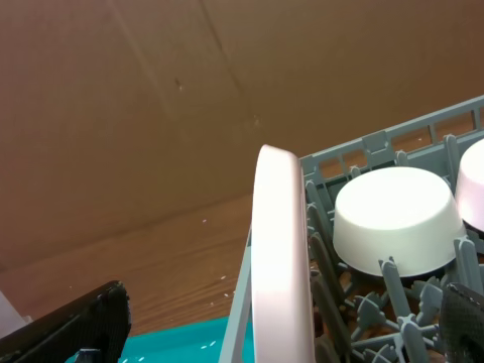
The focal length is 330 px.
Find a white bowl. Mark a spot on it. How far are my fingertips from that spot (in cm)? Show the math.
Where the fingertips would meet: pixel (282, 300), depth ≈ 9.5 cm
White bowl: pixel (397, 221), depth ≈ 25.4 cm
Forward = object depth − fingertip depth = 25.4 − 9.5 = 15.9 cm
Right of the fingertips ≈ 8.9 cm
Down from the fingertips ≈ -0.3 cm
Distance = √(forward² + right² + down²) = √(15.9² + 8.9² + (-0.3)²) = 18.2 cm
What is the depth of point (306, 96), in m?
0.576
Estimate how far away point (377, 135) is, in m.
0.409
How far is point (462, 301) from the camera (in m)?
0.084
